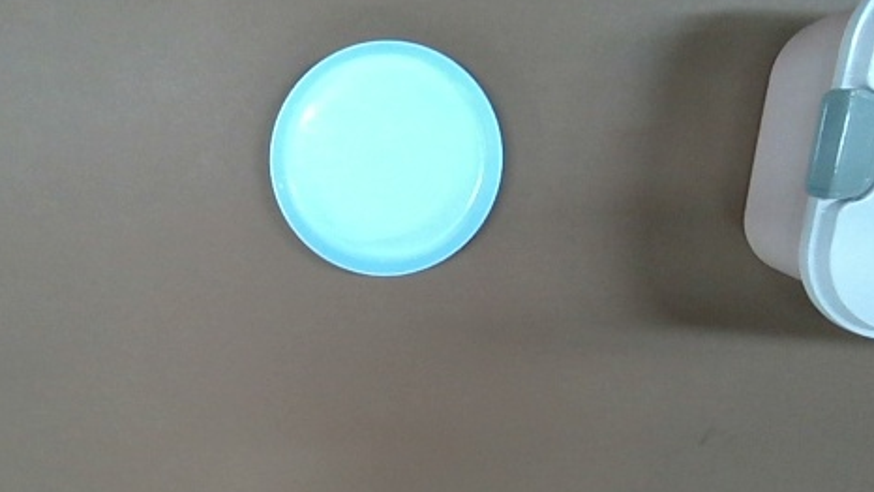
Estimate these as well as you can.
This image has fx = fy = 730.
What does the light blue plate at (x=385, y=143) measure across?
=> Looks like 7.3 inches.
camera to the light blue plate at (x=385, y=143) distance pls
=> 23.1 inches from the camera.
